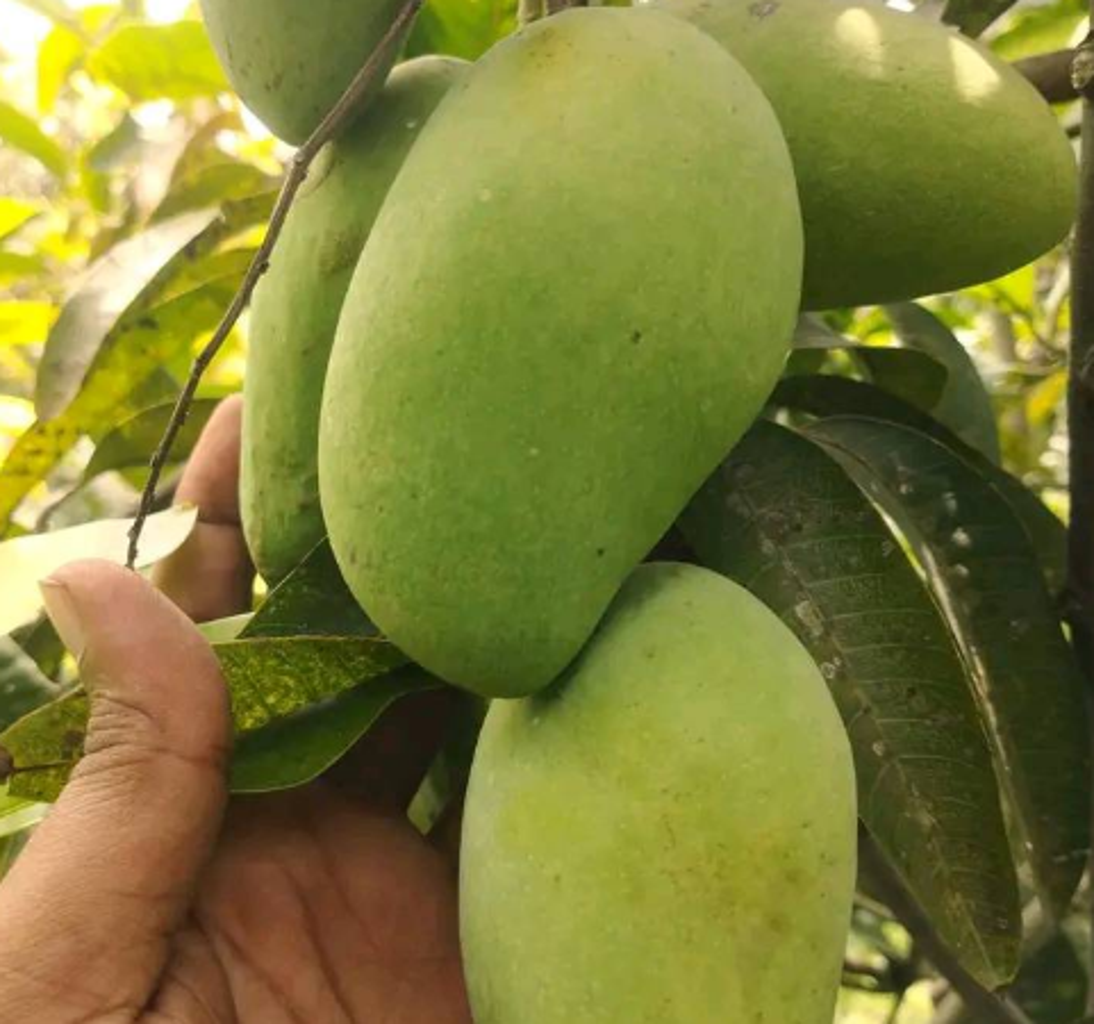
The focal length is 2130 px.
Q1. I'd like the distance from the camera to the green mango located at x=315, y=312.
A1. Roughly 362 mm

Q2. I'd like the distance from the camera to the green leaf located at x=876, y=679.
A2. Roughly 373 mm

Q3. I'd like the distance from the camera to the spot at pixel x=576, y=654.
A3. Roughly 335 mm

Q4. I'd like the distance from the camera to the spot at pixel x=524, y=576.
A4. Roughly 320 mm

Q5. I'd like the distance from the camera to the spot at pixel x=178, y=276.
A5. Roughly 482 mm

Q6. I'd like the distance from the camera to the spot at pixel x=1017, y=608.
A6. Roughly 406 mm

